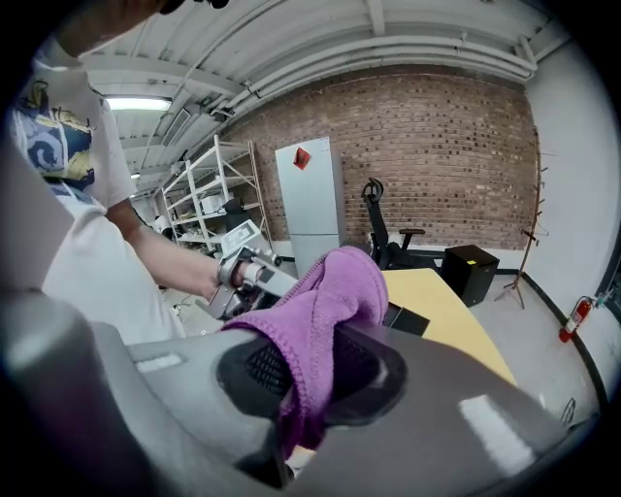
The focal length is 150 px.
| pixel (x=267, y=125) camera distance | 1545mm |
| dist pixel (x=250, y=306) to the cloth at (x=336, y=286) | 151mm |
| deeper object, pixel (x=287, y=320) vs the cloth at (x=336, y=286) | the cloth at (x=336, y=286) |
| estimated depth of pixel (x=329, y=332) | 93mm |
